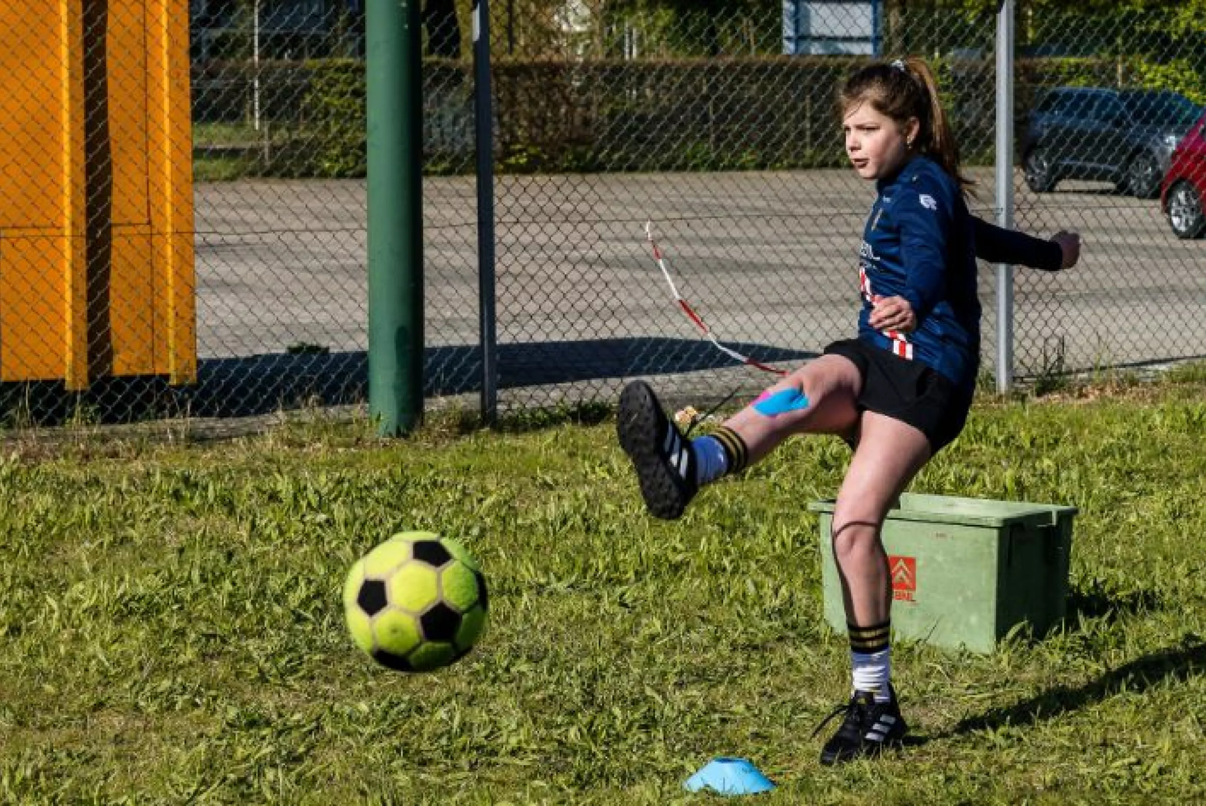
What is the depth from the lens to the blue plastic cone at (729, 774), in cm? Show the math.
Edges: (683, 785), (775, 785)
Actual size across the view ~ 23.1 cm
Size in the image = 775 - 683 = 92 px
Focal length ~ 3740 px
Depth = focal length * actual size / size in the image = 3740 * 23.1 / 92 = 939.1 cm
